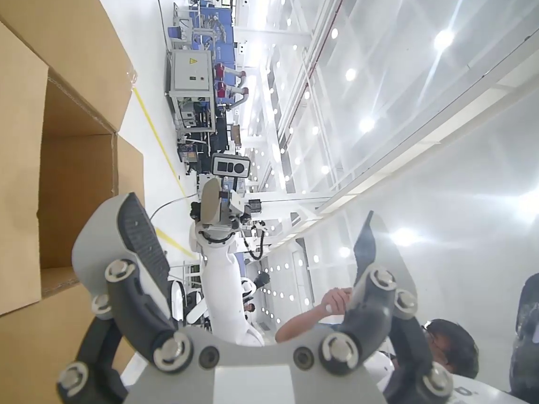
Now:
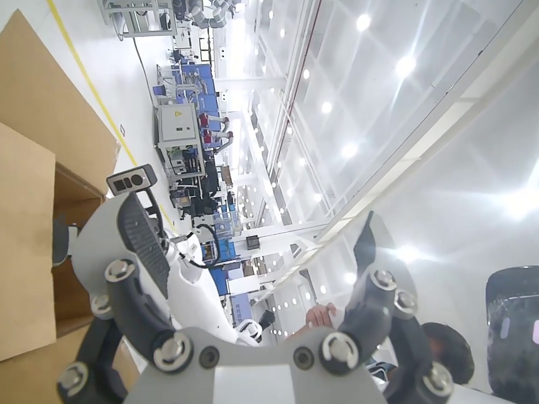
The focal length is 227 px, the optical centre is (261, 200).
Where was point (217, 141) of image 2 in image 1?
[231, 96]
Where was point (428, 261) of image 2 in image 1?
[427, 245]
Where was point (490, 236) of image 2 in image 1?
[493, 232]
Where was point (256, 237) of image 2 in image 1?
[258, 201]
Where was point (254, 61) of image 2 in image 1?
[279, 12]
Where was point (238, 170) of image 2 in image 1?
[248, 131]
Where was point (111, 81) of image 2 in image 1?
[123, 16]
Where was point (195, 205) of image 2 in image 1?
[202, 162]
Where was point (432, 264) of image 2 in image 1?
[430, 248]
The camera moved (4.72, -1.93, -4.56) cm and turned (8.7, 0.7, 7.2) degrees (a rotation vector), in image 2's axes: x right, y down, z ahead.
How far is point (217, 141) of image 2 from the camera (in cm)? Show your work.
Match in image 1: (231, 96)
Lens distortion: small
With the camera's turn undone = (231, 96) rotated by (-8.7, -0.7, -7.2) degrees = (220, 139)
Disparity in x = 220 − 217 = 3 px, too small to triangulate
Depth by eye ≈ 534.1 cm
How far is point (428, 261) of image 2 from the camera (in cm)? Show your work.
Match in image 1: (427, 245)
Lens distortion: too large to triangulate
Depth by eye ≈ 344.8 cm
